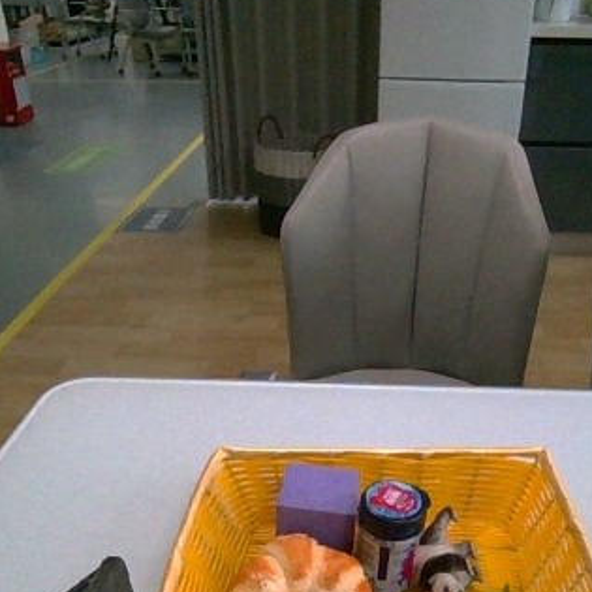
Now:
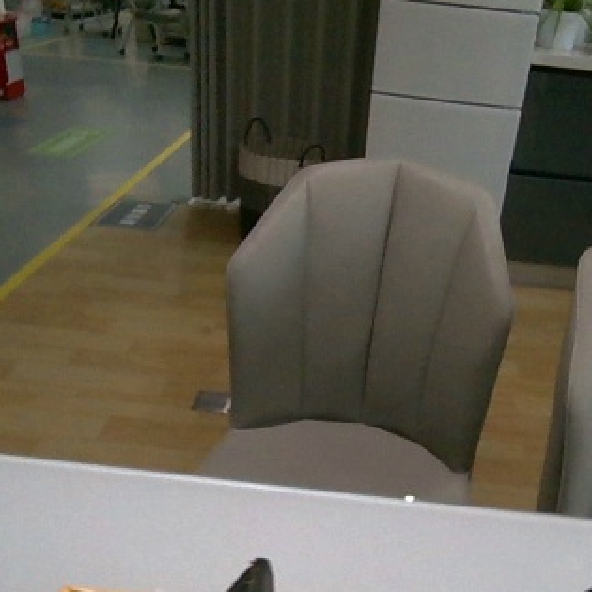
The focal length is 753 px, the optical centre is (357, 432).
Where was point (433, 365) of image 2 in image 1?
[478, 302]
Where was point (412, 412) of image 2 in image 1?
[460, 350]
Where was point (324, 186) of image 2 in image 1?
[363, 148]
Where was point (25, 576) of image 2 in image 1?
[166, 464]
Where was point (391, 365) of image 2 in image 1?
[438, 307]
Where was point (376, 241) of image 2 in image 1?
[417, 191]
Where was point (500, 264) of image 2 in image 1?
[533, 202]
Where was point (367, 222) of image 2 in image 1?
[407, 174]
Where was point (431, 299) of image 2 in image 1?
[472, 240]
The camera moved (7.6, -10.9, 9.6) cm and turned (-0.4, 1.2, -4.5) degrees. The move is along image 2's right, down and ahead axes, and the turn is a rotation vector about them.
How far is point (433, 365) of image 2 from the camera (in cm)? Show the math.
Same point in image 1: (478, 302)
Lens distortion: small
With the camera's turn undone = (478, 302) rotated by (0.4, -1.2, 4.5) degrees = (472, 306)
Disparity in y = 306 − 365 = -59 px
Pixels from centre = 306 − 432 = -126 px
Depth = (focal length × move down − pixels from centre × move ahead) ÷ disparity = (753 × (-10.9) − (-126) × 9.6) ÷ (-59) = (-8207.7 − (-1209.6)) ÷ (-59) = -6998.1 ÷ (-59) = 118.6 cm
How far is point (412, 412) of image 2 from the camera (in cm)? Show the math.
Same point in image 1: (460, 350)
Lens distortion: small
With the camera's turn undone = (460, 350) rotated by (0.4, -1.2, 4.5) degrees = (450, 353)
Disparity in y = 353 − 412 = -59 px
Pixels from centre = 353 − 432 = -79 px
Depth = (focal length × move down − pixels from centre × move ahead) ÷ disparity = (753 × (-10.9) − (-79) × 9.6) ÷ (-59) = (-8207.7 − (-758.4)) ÷ (-59) = -7449.3 ÷ (-59) = 126.3 cm
